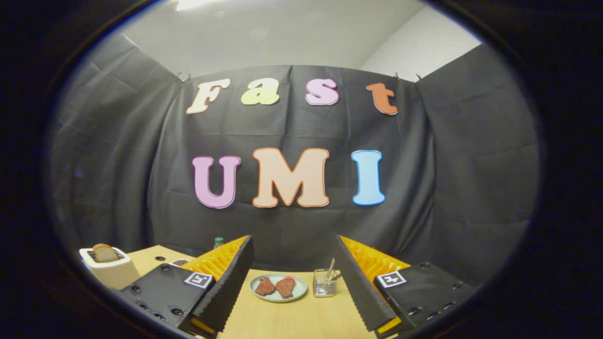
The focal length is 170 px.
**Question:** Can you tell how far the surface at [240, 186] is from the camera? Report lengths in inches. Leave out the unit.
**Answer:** 30.6

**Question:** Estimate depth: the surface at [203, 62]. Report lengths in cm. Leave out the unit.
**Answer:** 140.7

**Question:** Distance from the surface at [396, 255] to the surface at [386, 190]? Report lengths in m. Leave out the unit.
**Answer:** 0.436

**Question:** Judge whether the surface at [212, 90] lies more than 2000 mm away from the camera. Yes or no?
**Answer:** No

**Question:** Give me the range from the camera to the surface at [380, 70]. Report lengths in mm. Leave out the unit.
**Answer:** 1453

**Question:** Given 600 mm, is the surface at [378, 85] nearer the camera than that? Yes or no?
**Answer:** No

